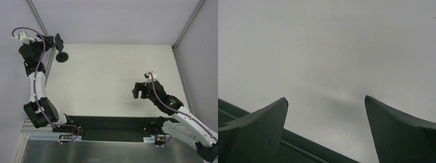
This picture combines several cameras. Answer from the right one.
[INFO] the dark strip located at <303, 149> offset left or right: left by 5.5 centimeters
